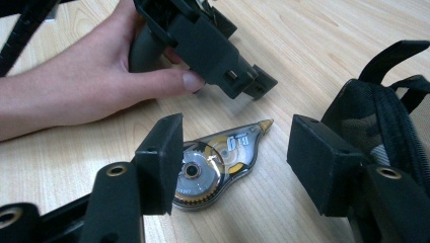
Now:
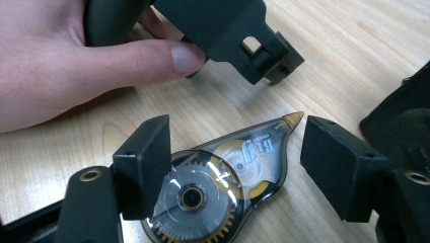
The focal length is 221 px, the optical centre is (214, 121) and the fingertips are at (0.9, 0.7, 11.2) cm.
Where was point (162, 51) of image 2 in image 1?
[177, 76]
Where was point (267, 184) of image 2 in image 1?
[241, 165]
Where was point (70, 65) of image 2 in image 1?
[122, 84]
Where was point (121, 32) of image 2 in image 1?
[151, 63]
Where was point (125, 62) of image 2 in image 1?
[154, 83]
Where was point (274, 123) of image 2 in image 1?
[251, 126]
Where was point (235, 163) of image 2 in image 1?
[221, 150]
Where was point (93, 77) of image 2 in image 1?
[134, 92]
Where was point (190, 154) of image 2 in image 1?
[192, 144]
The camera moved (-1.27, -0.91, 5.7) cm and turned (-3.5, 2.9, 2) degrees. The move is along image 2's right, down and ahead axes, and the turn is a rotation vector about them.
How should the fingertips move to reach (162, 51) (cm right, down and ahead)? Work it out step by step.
Match in image 1: (177, 76)
Lens distortion: small
Without the rotation = (177, 76) rotated by (3.5, -2.9, -2) degrees = (163, 63)
Parallax in y = 63 - 51 = 12 px
Pixels from centre = 63 - 121 = -58 px
Depth = (focal length * move down - pixels from centre * move ahead) / parallax = (221 * (-0.91) - (-58) * 5.7) / 12 = (-201.11 - (-330.6)) / 12 = 129.49 / 12 = 10.8 cm
Right of the camera = (x - centre x) * depth / focal length = (162 - 214) * 10.8 / 221 = -2.5 cm
Down from the camera = (y - centre y) * depth / focal length = (51 - 121) * 10.8 / 221 = -3.4 cm
Offset = (right, down, depth) - fingertips = (-2.5, -3.4, 10.8) - (0.9, 0.7, 11.2) = (-3.4, -4.1, -0.4) cm
Is that point where the fingertips would close? no
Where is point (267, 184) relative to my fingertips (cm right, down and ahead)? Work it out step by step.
Match in image 1: (241, 165)
Lens distortion: small
Without the rotation = (241, 165) rotated by (3.5, -2.9, -2) degrees = (231, 150)
Parallax in x = 231 - 267 = -36 px
Pixels from centre = 231 - 214 = 17 px
Depth = (focal length * move right - pixels from centre * move ahead) / parallax = (221 * (-1.27) - 17 * 5.7) / (-36) = (-280.67 - 96.9) / (-36) = -377.57 / (-36) = 10.5 cm
Right of the camera = (x - centre x) * depth / focal length = (267 - 214) * 10.5 / 221 = 2.5 cm
Down from the camera = (y - centre y) * depth / focal length = (184 - 121) * 10.5 / 221 = 3.0 cm
Offset = (right, down, depth) - fingertips = (2.5, 3.0, 10.5) - (0.9, 0.7, 11.2) = (1.6, 2.3, -0.7) cm
Is that point where the fingertips would close? no
